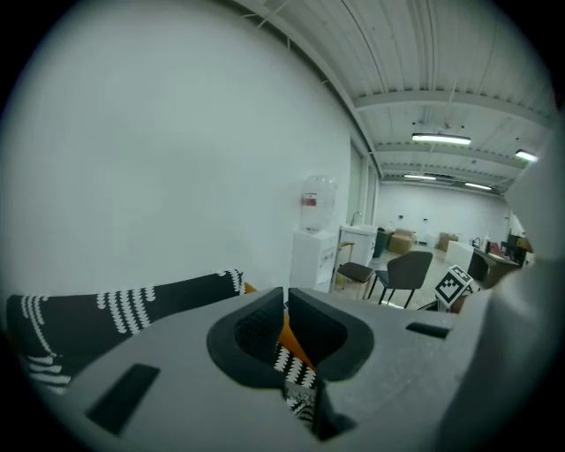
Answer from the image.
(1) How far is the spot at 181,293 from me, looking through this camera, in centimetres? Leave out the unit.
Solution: 50.0
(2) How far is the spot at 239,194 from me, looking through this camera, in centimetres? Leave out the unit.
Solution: 72.7
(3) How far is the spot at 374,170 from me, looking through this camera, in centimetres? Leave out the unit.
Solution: 379.7
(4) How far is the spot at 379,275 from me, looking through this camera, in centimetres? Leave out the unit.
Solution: 117.5
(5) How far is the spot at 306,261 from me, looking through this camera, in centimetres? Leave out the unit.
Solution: 104.8
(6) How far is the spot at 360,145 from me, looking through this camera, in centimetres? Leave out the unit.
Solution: 245.3
